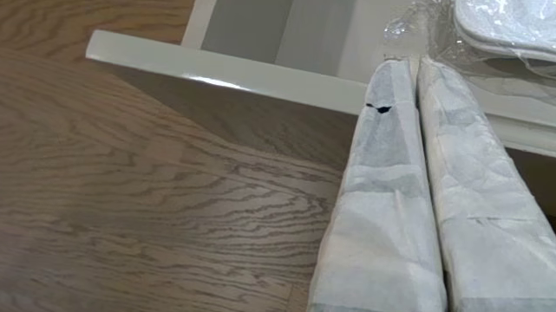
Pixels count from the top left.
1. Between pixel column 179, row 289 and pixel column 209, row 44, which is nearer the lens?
Pixel column 209, row 44.
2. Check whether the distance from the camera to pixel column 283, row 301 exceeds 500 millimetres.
Yep.
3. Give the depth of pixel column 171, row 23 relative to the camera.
Around 1039 millimetres.
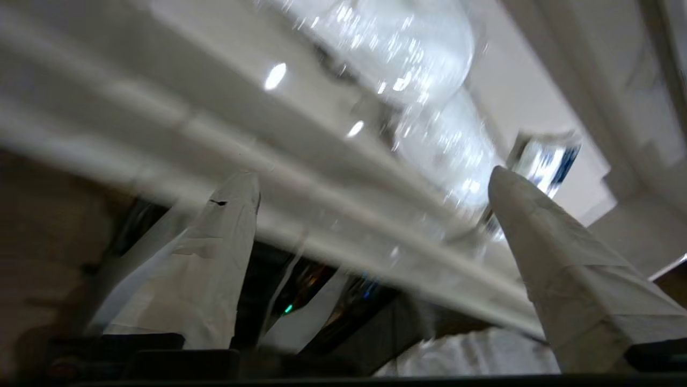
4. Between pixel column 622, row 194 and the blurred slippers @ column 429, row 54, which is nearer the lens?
The blurred slippers @ column 429, row 54.
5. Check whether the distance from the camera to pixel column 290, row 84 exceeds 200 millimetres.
Yep.
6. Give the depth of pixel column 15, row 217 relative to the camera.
Around 830 millimetres.
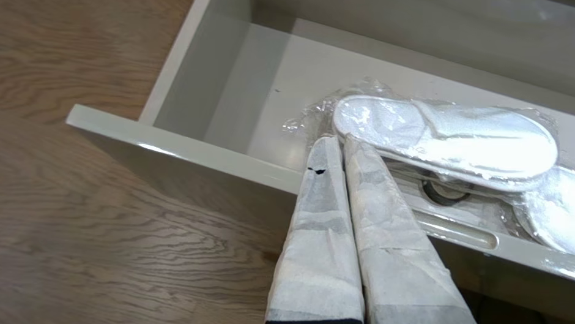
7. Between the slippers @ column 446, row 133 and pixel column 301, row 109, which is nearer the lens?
The slippers @ column 446, row 133.
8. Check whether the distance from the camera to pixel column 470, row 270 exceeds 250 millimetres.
Yep.
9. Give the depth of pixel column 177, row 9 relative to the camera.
Around 1090 millimetres.
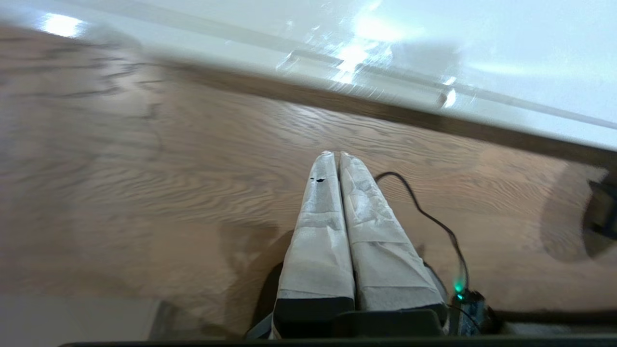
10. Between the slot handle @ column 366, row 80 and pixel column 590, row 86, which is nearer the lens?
The slot handle @ column 366, row 80.
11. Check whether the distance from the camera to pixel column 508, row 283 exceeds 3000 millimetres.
Nope.
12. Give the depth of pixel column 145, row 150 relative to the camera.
Around 773 millimetres.
